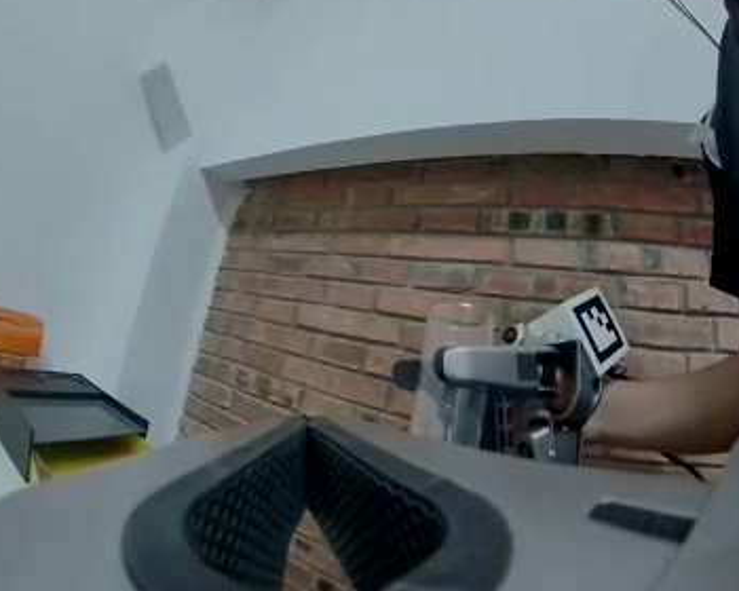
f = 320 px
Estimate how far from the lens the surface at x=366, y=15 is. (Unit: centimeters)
64.6cm, roughly.
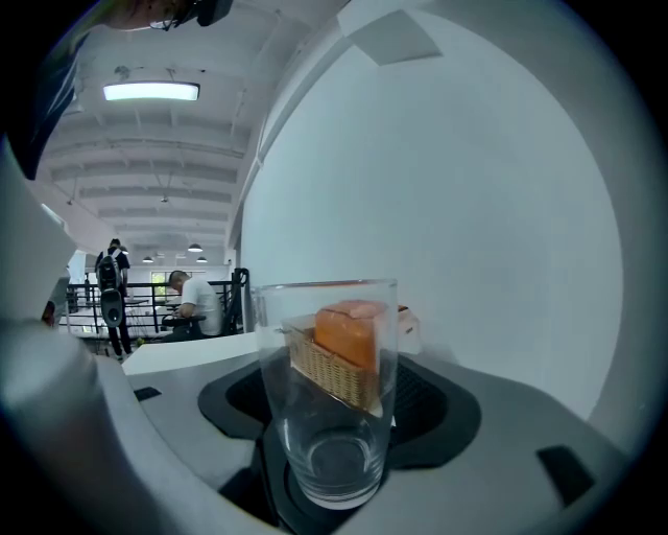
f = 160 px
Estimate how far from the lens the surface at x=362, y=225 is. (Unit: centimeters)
35.1cm, roughly.
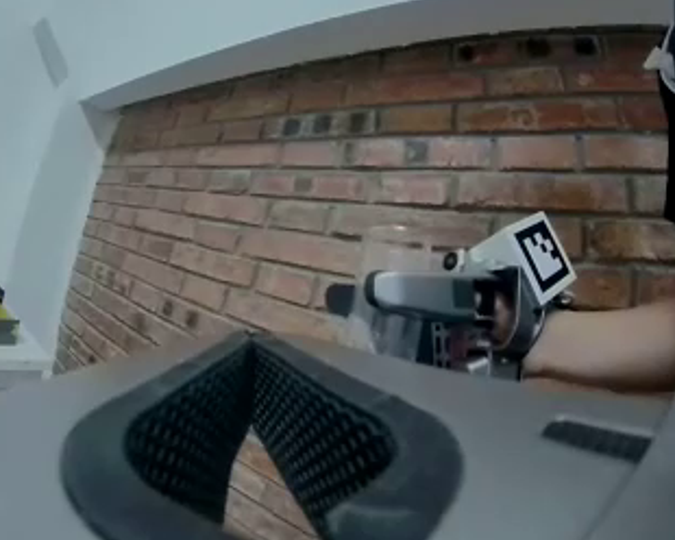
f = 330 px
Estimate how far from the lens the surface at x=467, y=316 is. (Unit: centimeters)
23.6cm, roughly.
